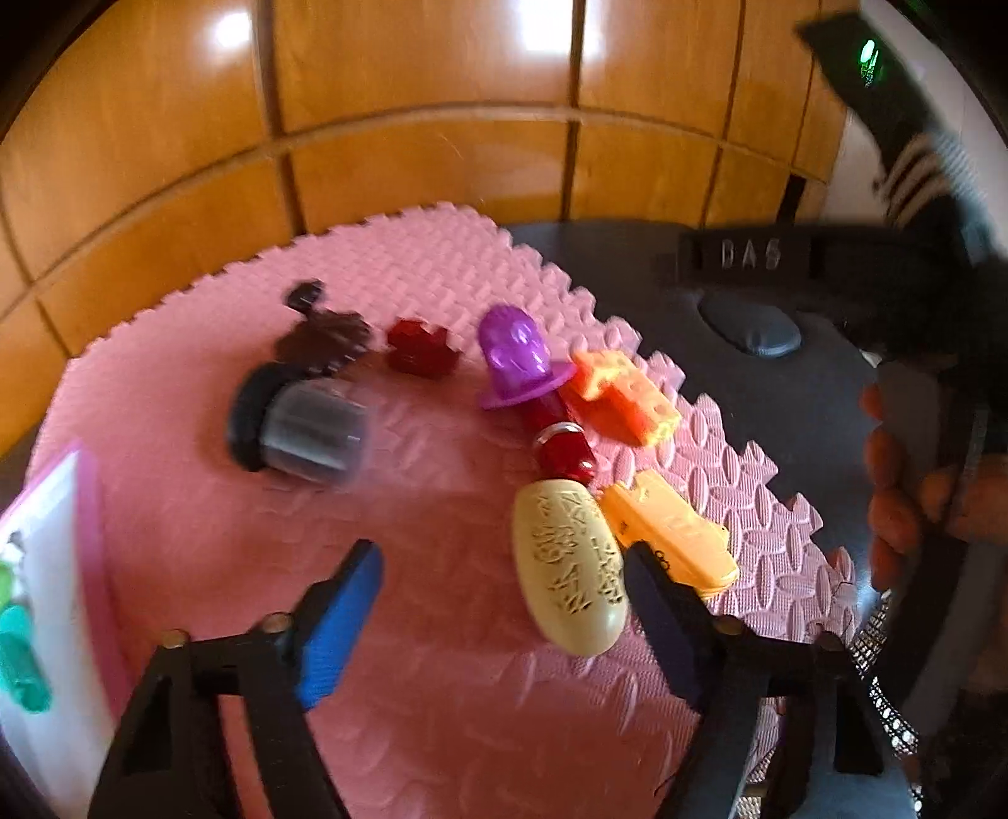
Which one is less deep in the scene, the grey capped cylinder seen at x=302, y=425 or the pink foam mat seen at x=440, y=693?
the pink foam mat
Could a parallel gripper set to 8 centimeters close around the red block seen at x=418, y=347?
yes
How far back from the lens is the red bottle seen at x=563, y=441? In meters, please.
roughly 0.181 meters
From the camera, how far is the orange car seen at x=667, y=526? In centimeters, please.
roughly 14.9 centimeters
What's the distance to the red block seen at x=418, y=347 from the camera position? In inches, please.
roughly 8.6 inches
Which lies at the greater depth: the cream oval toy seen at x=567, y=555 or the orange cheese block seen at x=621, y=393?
the orange cheese block
